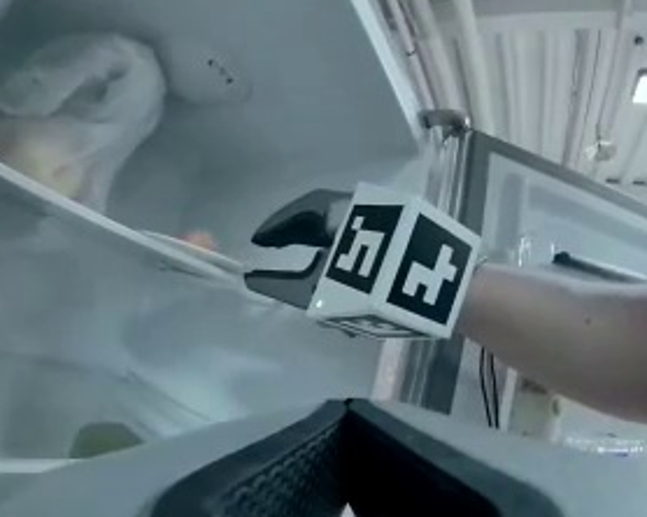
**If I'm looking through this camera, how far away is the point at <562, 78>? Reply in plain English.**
Estimated at 1.740 m.

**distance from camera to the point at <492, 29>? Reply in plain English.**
Its depth is about 1.415 m.

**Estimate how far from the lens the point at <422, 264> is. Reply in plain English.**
Looks like 0.181 m.

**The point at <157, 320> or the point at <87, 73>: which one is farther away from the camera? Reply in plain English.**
The point at <157, 320>, it's more distant.

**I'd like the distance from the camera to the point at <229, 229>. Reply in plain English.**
I'd say 0.552 m.

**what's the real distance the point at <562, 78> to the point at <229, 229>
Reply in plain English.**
Close to 2.291 m.

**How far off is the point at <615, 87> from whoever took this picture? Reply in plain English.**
Roughly 1.589 m.

